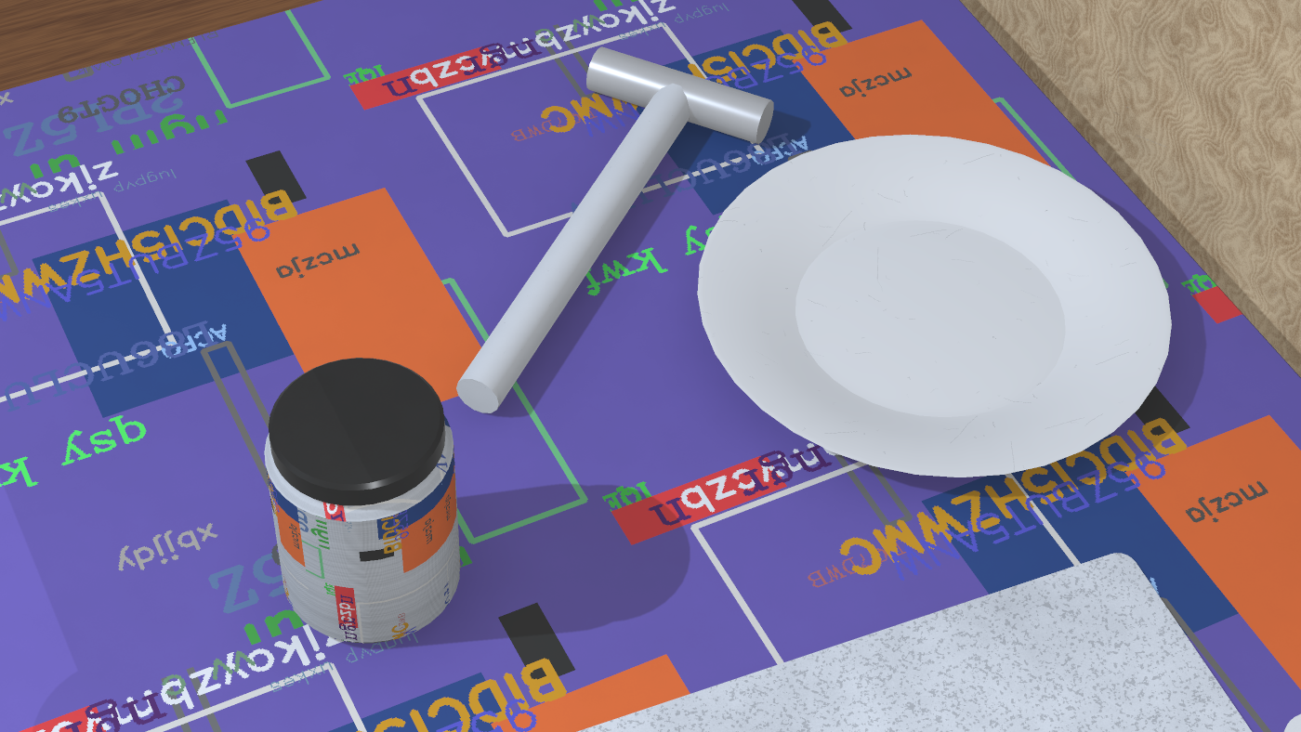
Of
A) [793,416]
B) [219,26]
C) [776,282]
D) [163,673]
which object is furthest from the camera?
[219,26]

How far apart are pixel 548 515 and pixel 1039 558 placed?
0.818 feet

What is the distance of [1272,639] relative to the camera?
1.15 metres

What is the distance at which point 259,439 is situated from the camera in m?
1.22

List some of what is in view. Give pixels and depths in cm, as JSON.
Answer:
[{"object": "plate", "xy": [934, 306], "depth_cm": 128.8}, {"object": "hammer", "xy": [606, 203], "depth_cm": 130.6}]

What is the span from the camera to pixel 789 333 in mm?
1269

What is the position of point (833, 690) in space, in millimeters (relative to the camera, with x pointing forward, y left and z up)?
(1119, -88, -156)

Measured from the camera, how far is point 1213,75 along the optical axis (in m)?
1.30

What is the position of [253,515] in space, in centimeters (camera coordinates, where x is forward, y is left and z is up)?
(118.3, 20.1, -7.6)

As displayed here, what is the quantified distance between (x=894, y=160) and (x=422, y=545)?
1.357 ft

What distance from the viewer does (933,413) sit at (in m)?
1.24

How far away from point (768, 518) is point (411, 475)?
22.0 centimetres

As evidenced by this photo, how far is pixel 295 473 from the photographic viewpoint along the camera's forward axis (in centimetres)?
104.9

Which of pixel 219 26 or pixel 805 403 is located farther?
pixel 219 26

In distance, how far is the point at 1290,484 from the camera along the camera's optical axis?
3.985 feet

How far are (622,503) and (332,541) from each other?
0.601ft

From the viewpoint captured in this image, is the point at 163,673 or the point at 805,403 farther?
the point at 805,403

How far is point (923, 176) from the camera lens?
1.34 metres
